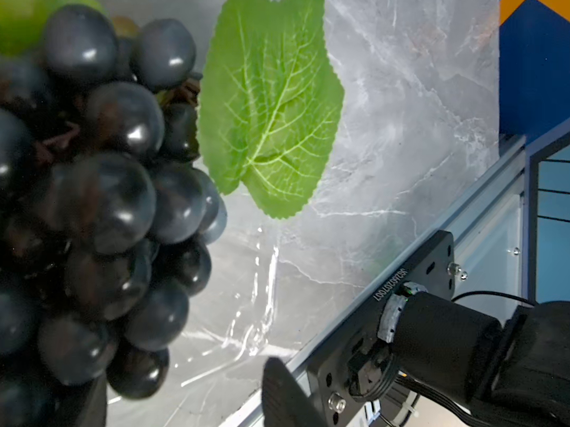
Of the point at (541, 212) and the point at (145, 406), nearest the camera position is the point at (145, 406).
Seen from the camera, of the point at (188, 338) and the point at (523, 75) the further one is the point at (523, 75).
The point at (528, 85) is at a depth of 47.8 cm.
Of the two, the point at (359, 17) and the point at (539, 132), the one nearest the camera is the point at (359, 17).
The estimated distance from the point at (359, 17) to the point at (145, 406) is 24.8 cm.
